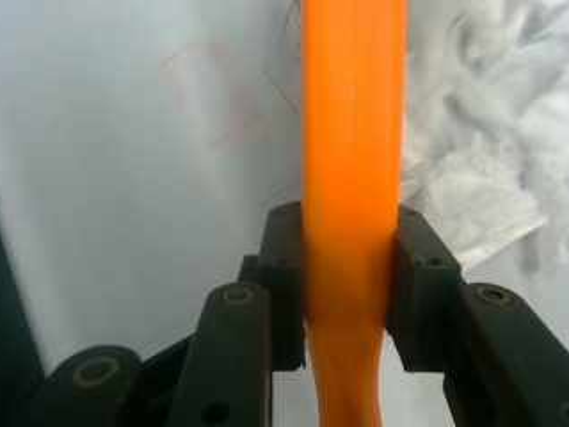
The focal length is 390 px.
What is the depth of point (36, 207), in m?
0.161
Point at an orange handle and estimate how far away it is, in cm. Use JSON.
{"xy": [352, 29], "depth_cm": 7.8}
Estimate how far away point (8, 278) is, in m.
0.160
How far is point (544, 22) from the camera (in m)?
0.172
